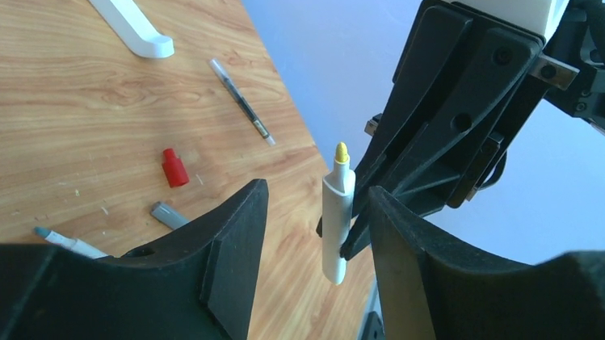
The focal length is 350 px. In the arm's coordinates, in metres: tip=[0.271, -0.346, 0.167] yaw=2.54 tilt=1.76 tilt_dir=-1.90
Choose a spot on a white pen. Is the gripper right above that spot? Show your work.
White pen: at (338, 180)
Where the gripper would land: (88, 315)
Gap right in the image ≈ -0.010 m, ignoring height (the point only appears right of the landing spot because of the viewpoint)
Gap up in the image ≈ -0.015 m, ignoring height (the point only appears above the landing spot because of the viewpoint)
Image right, in the arm's axes = (cos(yaw), sin(yaw)) = (cos(2.54), sin(2.54)) = (-0.824, 0.566)
Image up, in the arm's axes = (-sin(yaw), cos(yaw)) = (-0.566, -0.824)
Move = gap right × image right + gap up × image up = -0.010 × (-0.824, 0.566) + (-0.015) × (-0.566, -0.824) = (0.017, 0.007) m
Target = tip + move = (0.271, -0.346) + (0.017, 0.007) = (0.288, -0.339) m
Length of the move = √(0.017² + 0.007²) = 0.018 m
Lined up (within 0.02 m)? 0.018 < 0.02, so yes
